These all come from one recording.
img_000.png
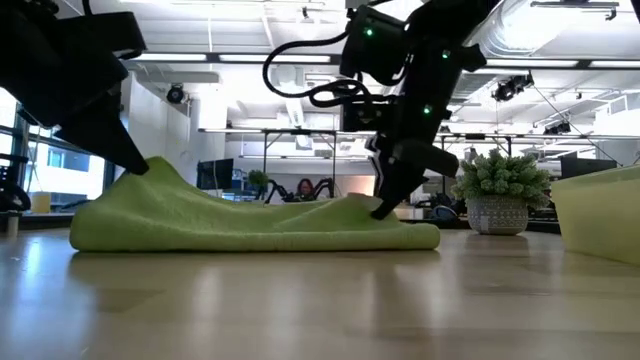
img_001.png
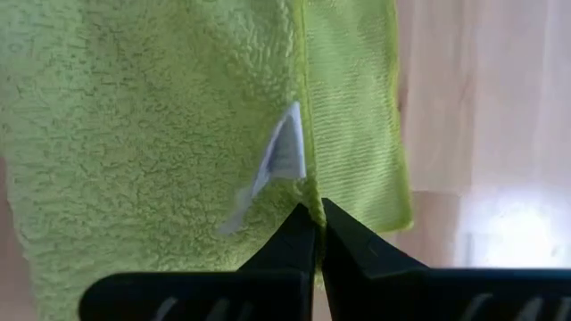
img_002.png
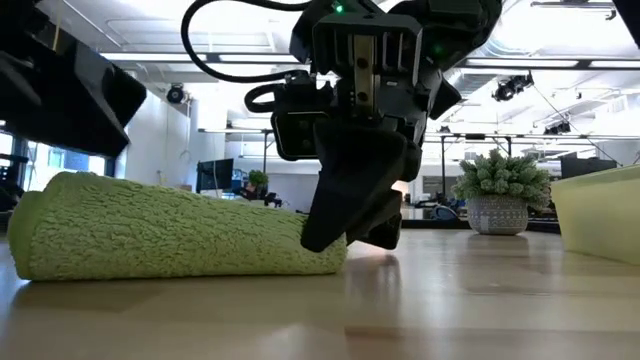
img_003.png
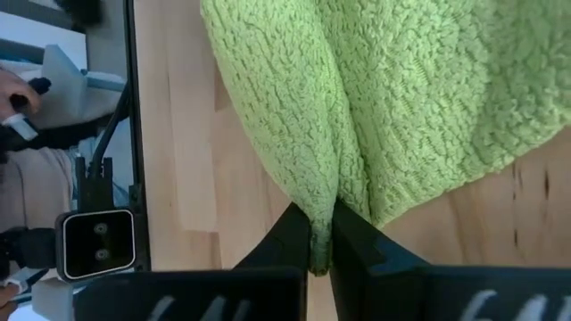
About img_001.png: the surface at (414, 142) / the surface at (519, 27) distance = 11.4cm
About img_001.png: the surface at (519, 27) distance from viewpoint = 18.8cm
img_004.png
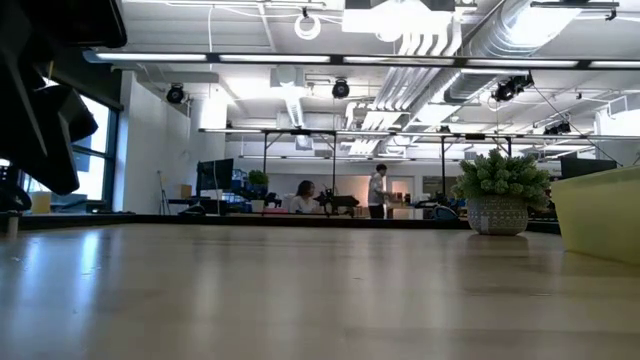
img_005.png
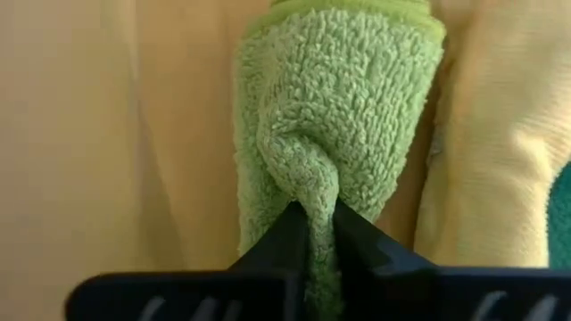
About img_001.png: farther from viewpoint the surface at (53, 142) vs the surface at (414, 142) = the surface at (414, 142)
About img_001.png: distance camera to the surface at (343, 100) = 14.5cm
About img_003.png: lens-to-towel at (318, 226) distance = 9.1cm
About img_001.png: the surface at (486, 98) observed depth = 18.1cm
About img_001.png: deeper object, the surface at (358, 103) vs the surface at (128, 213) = the surface at (358, 103)
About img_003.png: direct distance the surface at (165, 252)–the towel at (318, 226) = 13.6cm
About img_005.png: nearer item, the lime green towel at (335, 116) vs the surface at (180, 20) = the lime green towel at (335, 116)
